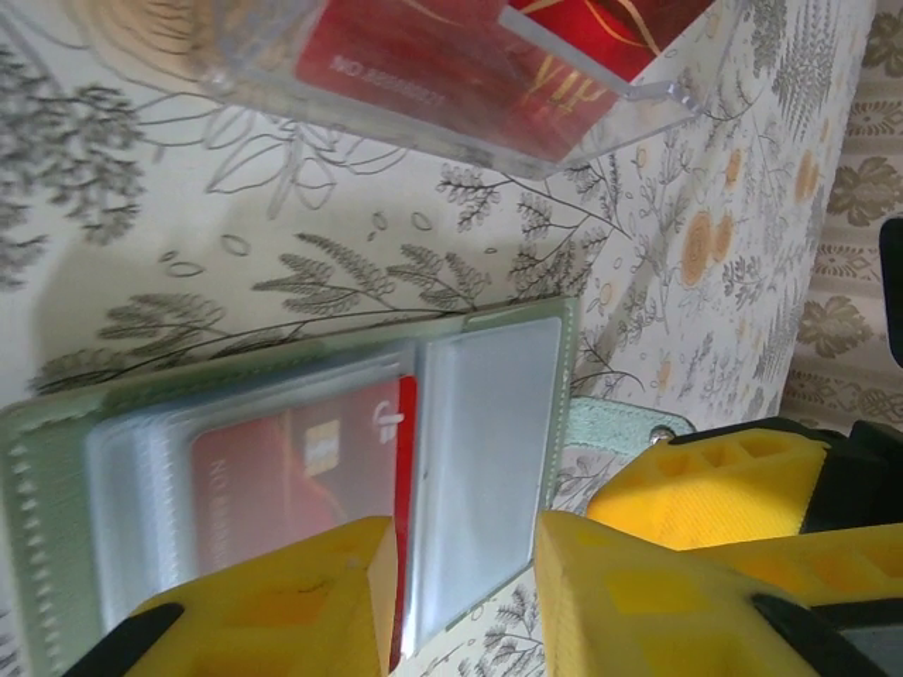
[request] Moving sideways at a steady speed, the red credit card at (280, 478) would exit the picture slowest by heading which way, right or left?
[reply] right
[request] Moving the card holder at (45, 430) which way, right or left, would make it more off-centre in the picture?
[reply] left
[request] Someone facing the camera is told to glance toward the red credit card at (280, 478). With 12 o'clock straight ahead, should they glance nearer 9 o'clock or 3 o'clock?
[reply] 3 o'clock
